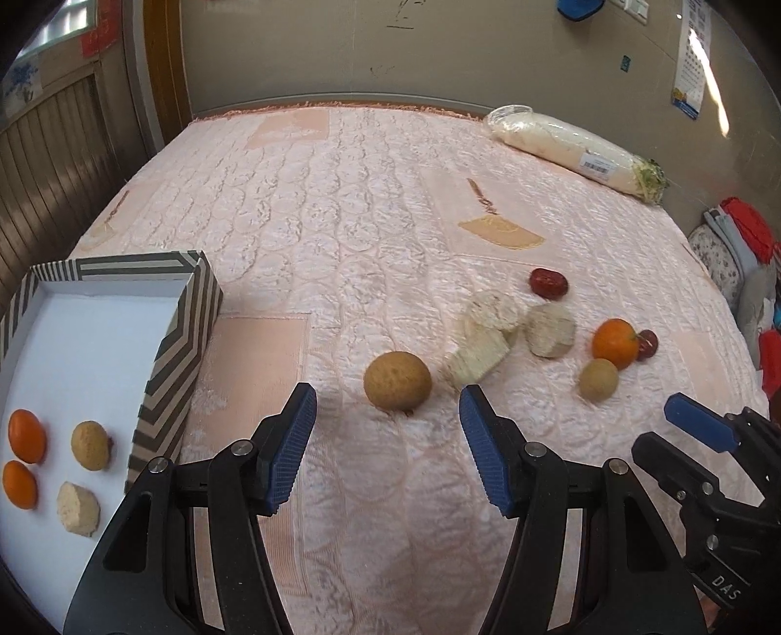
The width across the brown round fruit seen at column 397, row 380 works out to 2.7 cm.
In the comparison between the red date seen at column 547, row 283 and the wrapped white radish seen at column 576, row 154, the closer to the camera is the red date.
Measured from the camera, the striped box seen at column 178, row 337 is 11.0 cm away.
